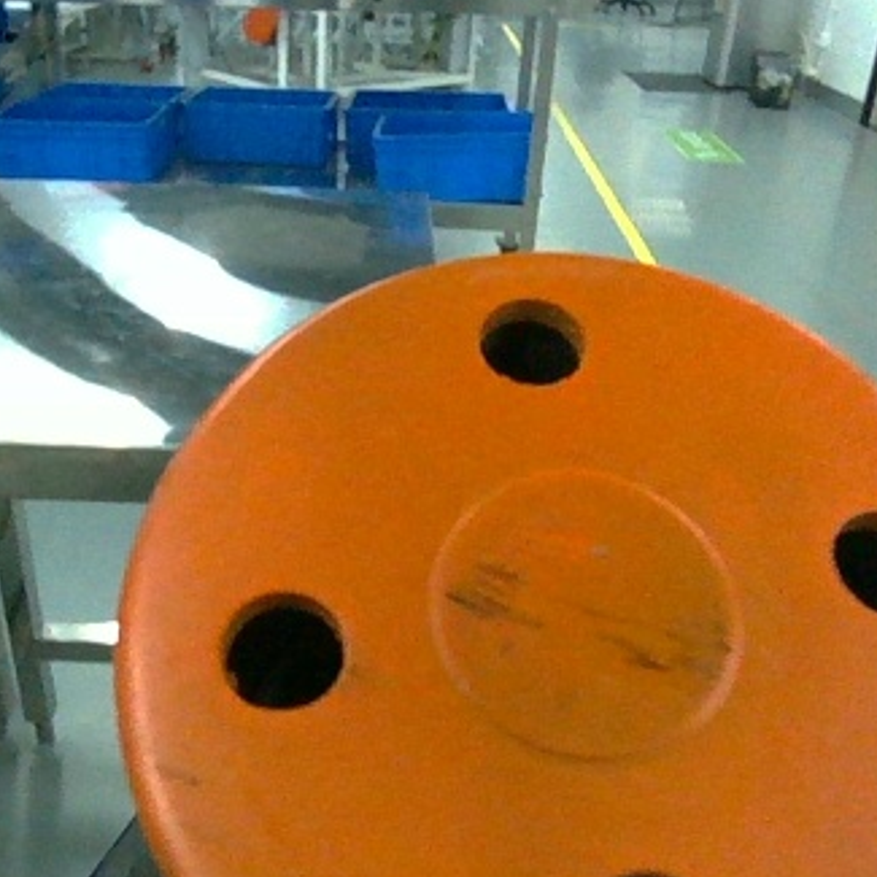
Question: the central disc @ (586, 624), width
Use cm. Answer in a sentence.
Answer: The physical width of the central disc @ (586, 624) comes out to 2.2 centimetres.

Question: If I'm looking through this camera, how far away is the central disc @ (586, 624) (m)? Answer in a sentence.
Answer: The central disc @ (586, 624) has a depth from the camera of 0.078 metres.

